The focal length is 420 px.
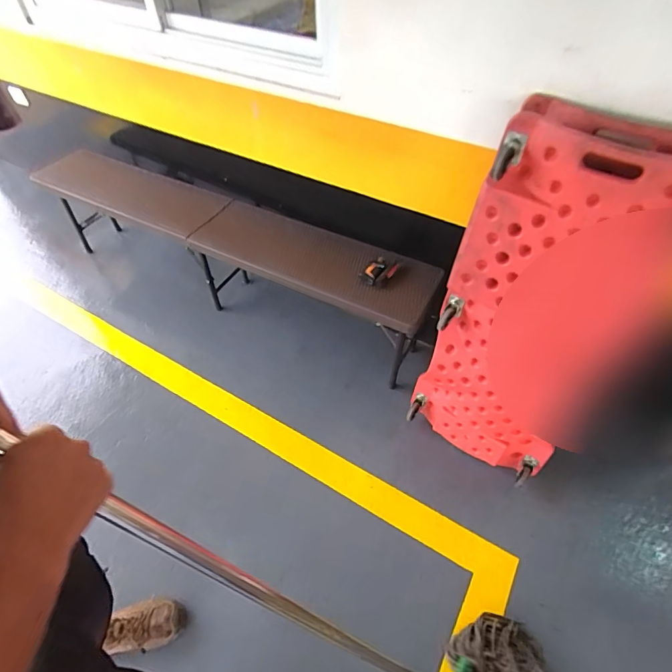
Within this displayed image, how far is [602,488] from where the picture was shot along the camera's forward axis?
1.452 meters

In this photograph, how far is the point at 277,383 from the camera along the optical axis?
1.719m

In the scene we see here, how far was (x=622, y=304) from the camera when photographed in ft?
3.603

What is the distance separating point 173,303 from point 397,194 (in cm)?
122.9

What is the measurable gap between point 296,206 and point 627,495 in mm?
1569

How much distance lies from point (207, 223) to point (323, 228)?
18.20 inches

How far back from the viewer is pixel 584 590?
124.1cm

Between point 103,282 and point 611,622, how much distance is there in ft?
8.030

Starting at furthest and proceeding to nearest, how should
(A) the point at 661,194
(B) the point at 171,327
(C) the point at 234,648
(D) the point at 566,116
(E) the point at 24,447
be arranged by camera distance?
(B) the point at 171,327
(C) the point at 234,648
(D) the point at 566,116
(A) the point at 661,194
(E) the point at 24,447

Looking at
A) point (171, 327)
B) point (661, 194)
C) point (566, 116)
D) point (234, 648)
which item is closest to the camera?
point (661, 194)

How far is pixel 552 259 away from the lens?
1.022 meters

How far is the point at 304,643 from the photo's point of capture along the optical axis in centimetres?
114.1

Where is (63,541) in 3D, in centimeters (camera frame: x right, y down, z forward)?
(-22.7, 17.1, 34.9)

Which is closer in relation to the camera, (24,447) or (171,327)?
(24,447)

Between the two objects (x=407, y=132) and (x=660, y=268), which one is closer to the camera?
(x=660, y=268)

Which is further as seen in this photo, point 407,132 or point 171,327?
point 171,327

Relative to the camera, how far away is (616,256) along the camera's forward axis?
1012 mm

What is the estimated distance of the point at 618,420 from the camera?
1.366 m

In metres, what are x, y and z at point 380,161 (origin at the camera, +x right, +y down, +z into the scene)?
(0.140, -0.549, 1.318)

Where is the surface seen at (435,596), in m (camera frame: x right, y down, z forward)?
(0.303, 0.795, 1.282)

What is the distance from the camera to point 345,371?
1.659m

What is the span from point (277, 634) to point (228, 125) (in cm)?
164.7

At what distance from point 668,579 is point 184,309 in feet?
6.765
